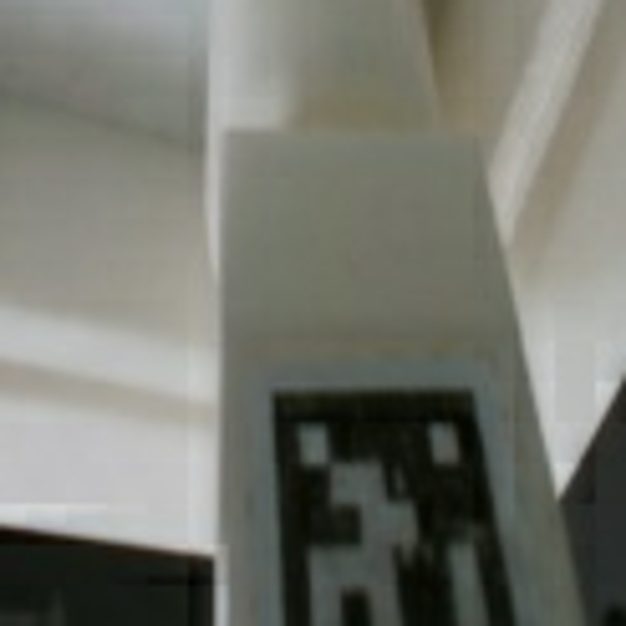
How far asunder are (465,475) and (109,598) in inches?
5.80

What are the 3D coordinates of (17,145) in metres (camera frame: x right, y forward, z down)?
(-0.049, 0.131, -0.016)

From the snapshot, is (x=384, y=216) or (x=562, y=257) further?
(x=562, y=257)

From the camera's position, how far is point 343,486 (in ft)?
0.259

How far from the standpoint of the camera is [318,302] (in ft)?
0.288

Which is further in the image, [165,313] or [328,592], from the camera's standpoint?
[165,313]

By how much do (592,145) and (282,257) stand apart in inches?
1.78

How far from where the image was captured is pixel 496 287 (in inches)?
3.53

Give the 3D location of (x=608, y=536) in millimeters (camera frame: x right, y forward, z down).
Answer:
(74, 207, 31)

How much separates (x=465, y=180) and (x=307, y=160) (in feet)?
0.062

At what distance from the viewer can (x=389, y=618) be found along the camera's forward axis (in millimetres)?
74

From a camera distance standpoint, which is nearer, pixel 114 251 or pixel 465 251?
pixel 465 251

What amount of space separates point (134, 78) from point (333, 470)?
70mm

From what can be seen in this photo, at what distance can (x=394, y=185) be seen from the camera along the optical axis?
95 millimetres

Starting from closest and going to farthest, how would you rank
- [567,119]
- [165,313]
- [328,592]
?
[328,592]
[567,119]
[165,313]

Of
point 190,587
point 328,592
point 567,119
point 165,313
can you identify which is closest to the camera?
point 328,592

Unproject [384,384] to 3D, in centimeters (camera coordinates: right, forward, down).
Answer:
(0.7, 8.4, 0.4)

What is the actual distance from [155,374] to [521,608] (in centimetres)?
7.1

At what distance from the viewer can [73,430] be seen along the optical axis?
0.436 ft

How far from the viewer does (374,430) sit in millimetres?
81

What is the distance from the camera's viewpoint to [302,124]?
10.3 centimetres

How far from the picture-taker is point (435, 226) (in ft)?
0.305

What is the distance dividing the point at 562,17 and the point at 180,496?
79mm
